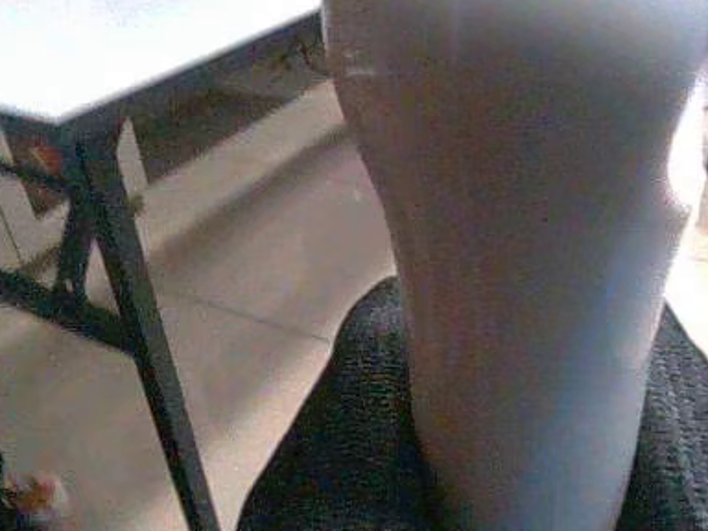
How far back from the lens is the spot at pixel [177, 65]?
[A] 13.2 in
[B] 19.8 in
[B]
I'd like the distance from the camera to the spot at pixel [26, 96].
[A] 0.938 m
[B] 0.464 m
[B]
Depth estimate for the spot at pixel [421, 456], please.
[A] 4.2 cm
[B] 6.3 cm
[B]
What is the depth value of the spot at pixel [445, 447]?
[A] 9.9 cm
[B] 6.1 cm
[B]
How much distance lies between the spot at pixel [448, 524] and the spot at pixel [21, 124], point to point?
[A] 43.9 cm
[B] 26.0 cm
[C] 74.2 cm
[A]
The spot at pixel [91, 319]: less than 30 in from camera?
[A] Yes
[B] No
[A]
